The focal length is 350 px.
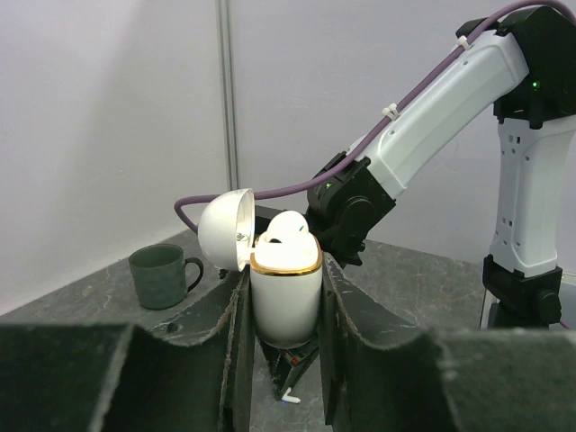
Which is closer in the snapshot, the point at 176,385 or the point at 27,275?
the point at 176,385

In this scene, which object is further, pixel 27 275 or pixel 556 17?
pixel 27 275

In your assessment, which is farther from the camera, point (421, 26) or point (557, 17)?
point (421, 26)

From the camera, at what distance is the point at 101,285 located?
67.9cm

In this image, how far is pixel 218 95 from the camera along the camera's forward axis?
0.982m

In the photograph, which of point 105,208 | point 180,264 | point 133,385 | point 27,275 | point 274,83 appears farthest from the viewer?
point 274,83

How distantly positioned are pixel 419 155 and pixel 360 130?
52.7cm

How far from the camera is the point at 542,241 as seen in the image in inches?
16.66

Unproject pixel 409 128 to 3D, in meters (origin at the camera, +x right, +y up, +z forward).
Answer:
(0.109, 0.084, 0.330)

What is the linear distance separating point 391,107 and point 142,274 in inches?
18.14

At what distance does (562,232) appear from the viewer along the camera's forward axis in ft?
2.293

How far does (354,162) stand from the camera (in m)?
0.341

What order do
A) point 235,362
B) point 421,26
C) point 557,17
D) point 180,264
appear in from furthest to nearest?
1. point 421,26
2. point 180,264
3. point 557,17
4. point 235,362

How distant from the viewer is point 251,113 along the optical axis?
38.93 inches

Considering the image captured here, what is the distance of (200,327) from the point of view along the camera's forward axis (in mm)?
76

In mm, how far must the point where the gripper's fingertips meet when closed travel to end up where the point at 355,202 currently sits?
184

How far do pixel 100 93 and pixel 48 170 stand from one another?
0.185 m

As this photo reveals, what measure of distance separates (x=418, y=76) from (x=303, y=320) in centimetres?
76.5

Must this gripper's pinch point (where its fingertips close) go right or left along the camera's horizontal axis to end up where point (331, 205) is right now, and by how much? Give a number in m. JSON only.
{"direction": "right", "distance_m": 0.037}

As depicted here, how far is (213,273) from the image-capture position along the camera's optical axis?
72.6 centimetres

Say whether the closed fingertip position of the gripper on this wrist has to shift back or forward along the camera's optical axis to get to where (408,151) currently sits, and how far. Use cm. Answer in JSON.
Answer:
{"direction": "forward", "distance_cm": 18.6}

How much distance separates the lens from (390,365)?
46 millimetres

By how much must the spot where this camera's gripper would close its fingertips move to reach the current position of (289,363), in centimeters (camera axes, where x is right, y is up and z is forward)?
(-0.3, -14.6, 24.7)

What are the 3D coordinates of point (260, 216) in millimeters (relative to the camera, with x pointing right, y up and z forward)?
(-31, 1, 332)

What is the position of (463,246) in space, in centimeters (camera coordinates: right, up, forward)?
(39.1, -6.6, 80.3)

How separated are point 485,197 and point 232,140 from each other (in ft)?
2.242

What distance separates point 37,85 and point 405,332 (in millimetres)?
759
